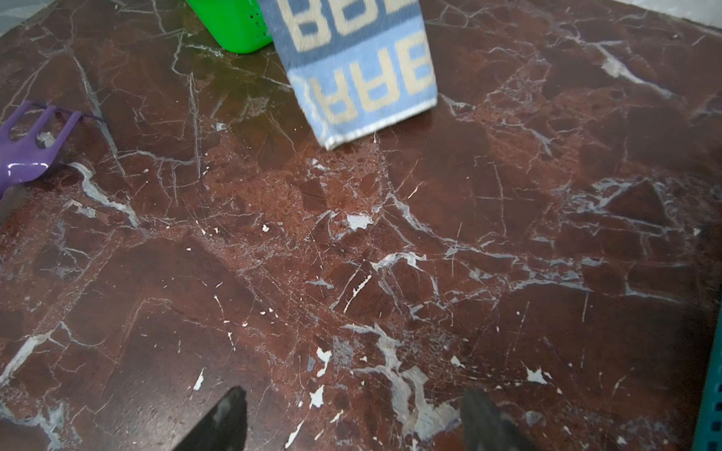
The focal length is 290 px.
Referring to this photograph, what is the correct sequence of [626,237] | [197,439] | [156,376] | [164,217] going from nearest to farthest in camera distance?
[197,439], [156,376], [626,237], [164,217]

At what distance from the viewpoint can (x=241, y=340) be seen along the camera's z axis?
0.205 meters

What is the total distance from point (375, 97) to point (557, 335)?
0.719ft

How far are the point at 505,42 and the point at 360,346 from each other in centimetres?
32.7

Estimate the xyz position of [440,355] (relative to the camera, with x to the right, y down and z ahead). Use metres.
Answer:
(0.053, 0.083, 0.196)

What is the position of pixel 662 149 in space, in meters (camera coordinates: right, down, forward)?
(0.255, -0.060, 0.257)

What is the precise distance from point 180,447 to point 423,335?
16.2cm

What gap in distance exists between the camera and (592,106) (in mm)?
280

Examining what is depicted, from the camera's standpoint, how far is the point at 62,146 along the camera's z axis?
0.949ft

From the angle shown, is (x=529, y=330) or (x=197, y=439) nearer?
(x=197, y=439)

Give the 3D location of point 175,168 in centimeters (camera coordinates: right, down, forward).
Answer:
(-17.7, -5.0, 27.1)

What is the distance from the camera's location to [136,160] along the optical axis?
0.278 m

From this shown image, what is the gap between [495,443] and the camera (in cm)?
7.2

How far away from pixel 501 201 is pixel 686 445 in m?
0.172

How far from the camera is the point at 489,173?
25.5cm

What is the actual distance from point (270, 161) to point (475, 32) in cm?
26.2

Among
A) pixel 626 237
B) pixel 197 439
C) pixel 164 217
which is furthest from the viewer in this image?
pixel 164 217

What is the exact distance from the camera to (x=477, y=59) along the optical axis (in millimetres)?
314

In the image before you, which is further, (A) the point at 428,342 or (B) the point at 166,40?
(B) the point at 166,40

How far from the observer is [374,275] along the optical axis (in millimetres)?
221

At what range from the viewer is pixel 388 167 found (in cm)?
26.2

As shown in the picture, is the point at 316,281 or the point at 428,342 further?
the point at 316,281

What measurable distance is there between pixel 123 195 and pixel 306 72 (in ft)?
0.649
